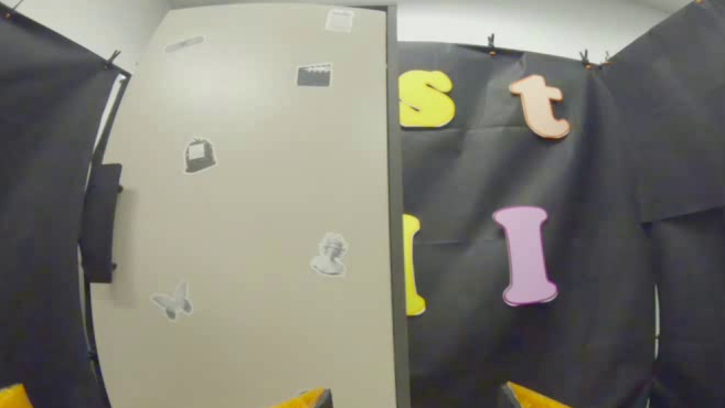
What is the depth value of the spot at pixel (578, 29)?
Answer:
The depth is 109.7 centimetres.
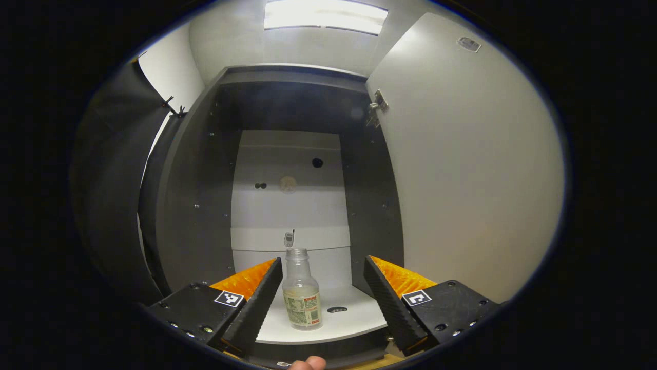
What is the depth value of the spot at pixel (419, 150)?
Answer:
The depth is 21.1 centimetres.
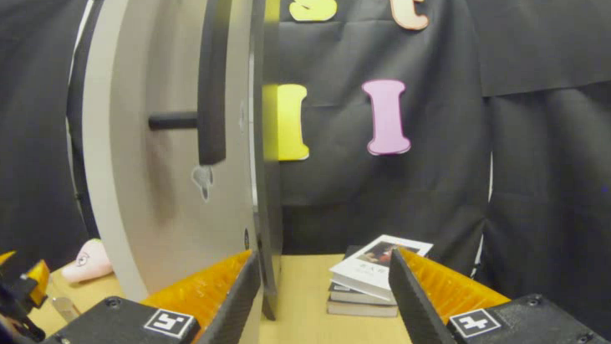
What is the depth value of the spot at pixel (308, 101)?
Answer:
The depth is 87.1 centimetres.
